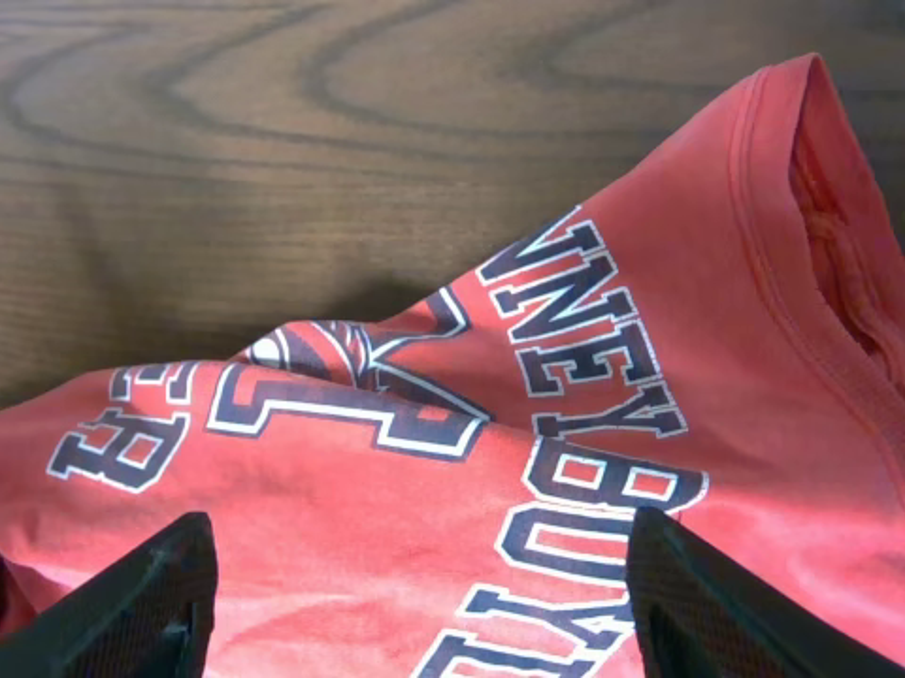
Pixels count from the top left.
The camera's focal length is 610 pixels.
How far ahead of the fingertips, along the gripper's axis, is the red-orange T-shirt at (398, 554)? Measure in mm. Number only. 74
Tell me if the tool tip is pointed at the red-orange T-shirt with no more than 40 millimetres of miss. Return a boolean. False
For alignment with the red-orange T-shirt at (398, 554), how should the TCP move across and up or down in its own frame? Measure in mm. 6 to the left and 71 down
